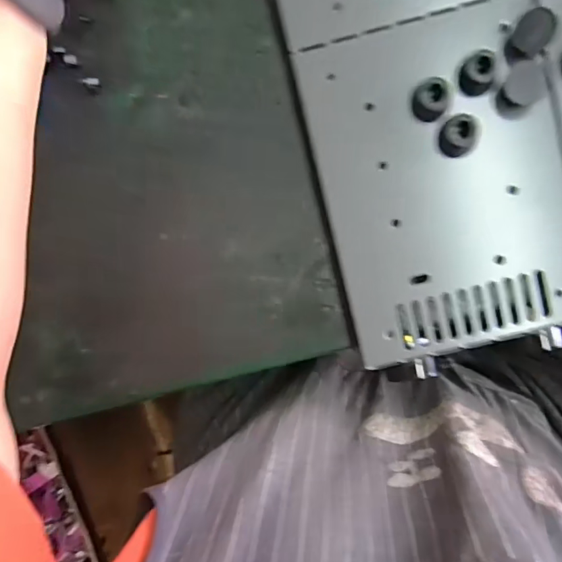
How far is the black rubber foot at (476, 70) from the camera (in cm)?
29.0
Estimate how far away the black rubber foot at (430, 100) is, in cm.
29.3
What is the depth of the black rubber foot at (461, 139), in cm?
29.4
